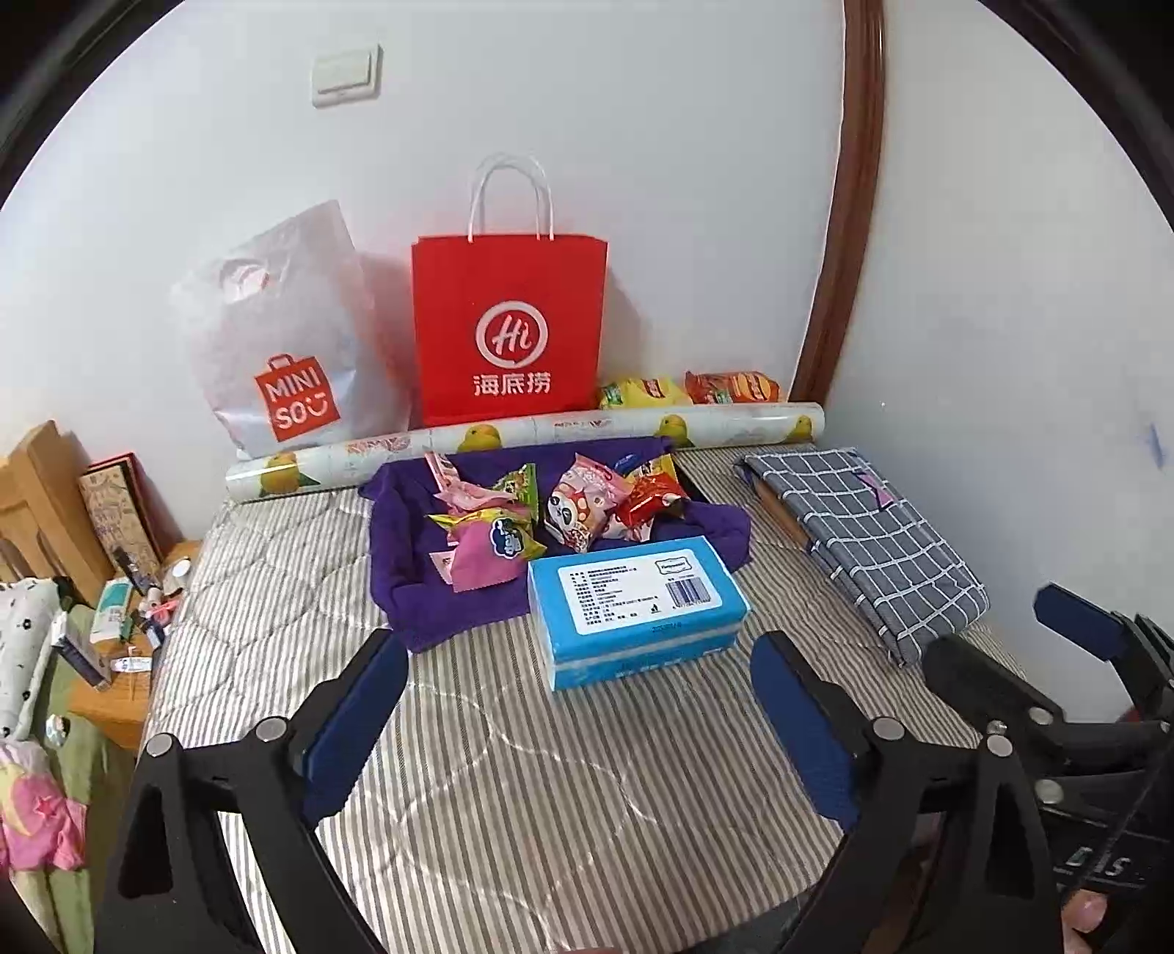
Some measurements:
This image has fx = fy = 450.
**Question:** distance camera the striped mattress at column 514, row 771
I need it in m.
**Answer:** 0.266 metres

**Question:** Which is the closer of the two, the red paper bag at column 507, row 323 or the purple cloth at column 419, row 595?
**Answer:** the purple cloth

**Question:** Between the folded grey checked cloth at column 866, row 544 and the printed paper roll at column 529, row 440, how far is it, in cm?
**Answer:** 41.7 centimetres

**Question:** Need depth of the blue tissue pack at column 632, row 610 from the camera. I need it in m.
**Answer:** 0.316 metres

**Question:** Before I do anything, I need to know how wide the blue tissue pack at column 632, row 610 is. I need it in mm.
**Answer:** 100 millimetres

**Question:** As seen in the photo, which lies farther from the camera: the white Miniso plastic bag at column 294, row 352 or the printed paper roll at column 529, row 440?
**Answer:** the printed paper roll

